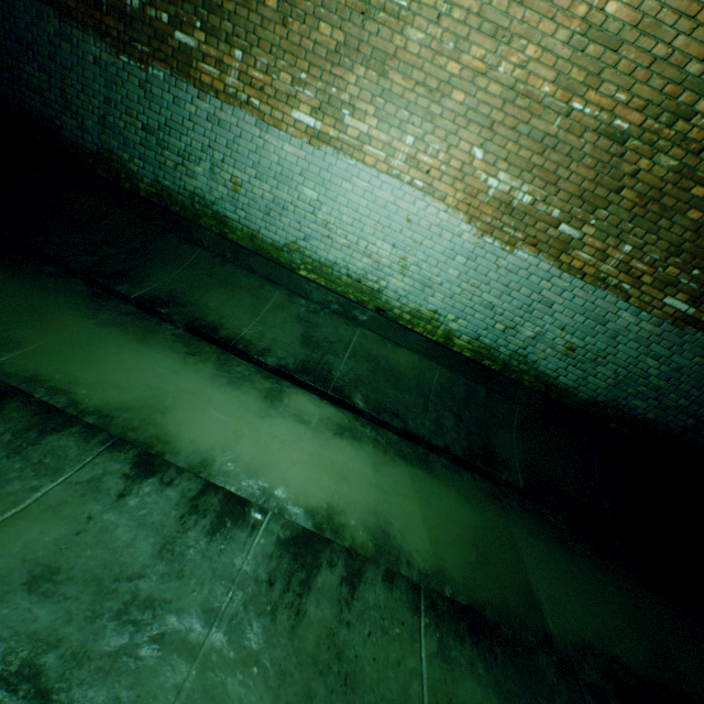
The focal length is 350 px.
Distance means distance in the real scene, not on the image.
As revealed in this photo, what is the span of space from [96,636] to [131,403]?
1.86 meters

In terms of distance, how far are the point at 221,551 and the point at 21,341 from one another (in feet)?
8.61

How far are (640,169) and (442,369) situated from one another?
305 centimetres

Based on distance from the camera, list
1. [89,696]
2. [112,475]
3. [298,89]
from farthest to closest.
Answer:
[298,89], [112,475], [89,696]

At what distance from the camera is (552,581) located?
3314 millimetres

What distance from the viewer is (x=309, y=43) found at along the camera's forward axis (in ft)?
12.5

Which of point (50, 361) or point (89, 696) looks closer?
point (89, 696)

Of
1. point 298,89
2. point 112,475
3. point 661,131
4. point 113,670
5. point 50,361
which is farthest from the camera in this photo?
point 298,89

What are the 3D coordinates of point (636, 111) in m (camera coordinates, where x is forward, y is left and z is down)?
(3.33, -2.69, -2.27)

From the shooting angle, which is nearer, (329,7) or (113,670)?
(113,670)

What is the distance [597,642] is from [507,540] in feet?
3.11

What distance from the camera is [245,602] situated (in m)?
2.03

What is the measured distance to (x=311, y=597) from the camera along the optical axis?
2217 mm

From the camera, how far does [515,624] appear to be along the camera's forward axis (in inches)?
111

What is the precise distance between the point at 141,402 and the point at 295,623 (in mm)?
2160

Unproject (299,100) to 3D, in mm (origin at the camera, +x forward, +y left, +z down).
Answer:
(4113, 611, -2937)

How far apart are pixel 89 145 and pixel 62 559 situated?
5441 millimetres

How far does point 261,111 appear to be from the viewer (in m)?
4.26

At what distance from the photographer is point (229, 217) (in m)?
4.93

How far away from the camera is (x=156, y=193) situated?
4988 millimetres

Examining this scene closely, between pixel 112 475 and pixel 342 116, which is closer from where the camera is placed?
pixel 112 475

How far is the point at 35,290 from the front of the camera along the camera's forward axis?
3.67 meters

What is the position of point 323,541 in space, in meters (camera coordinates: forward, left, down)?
(2.58, 0.21, 1.39)
